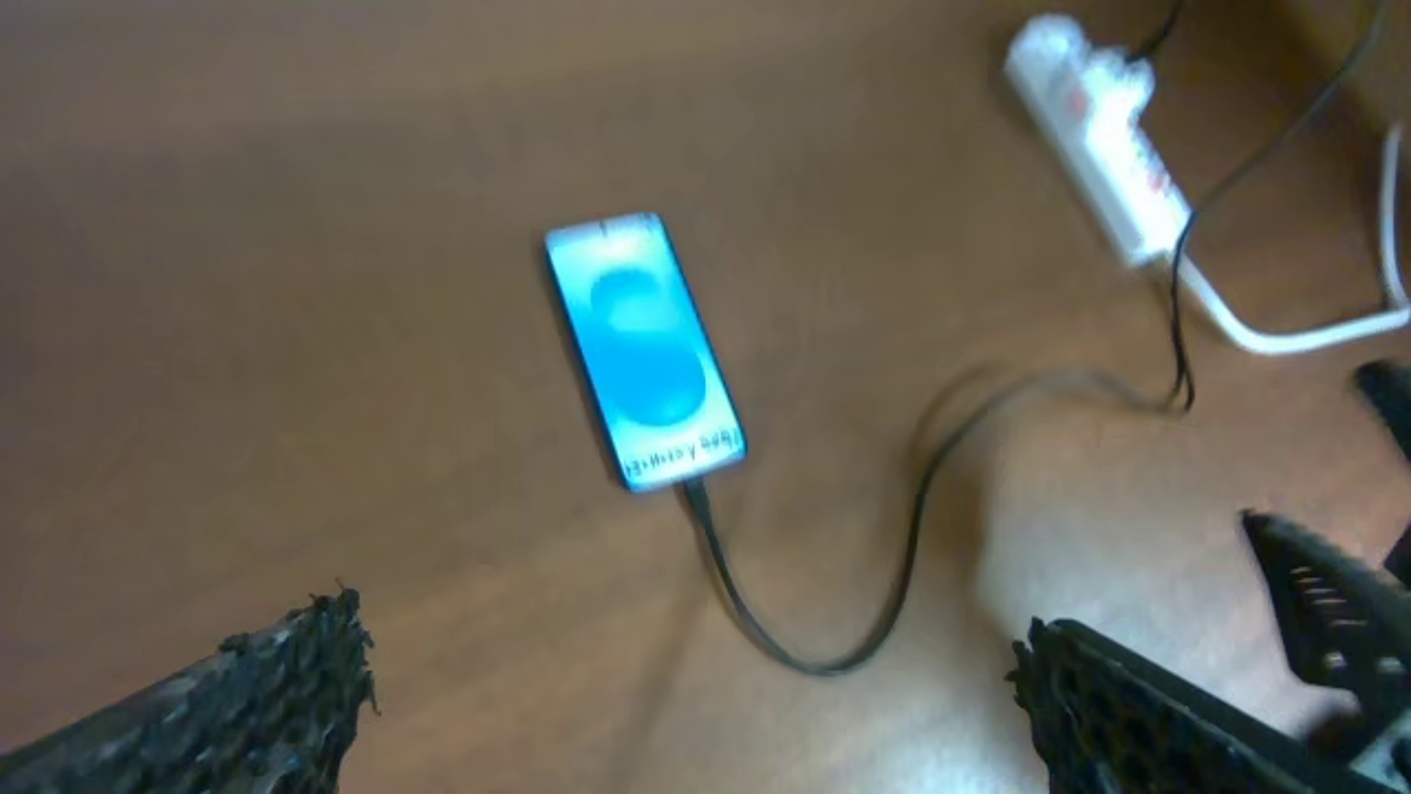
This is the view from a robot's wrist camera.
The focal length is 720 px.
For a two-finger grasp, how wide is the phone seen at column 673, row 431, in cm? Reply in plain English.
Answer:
The width across the phone seen at column 673, row 431 works out to 7.2 centimeters.
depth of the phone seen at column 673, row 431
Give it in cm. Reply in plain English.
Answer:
From the viewpoint of this photo, the phone seen at column 673, row 431 is 40.0 centimeters away.
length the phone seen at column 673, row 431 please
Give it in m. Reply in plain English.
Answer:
The physical length of the phone seen at column 673, row 431 comes to roughly 0.160 meters.
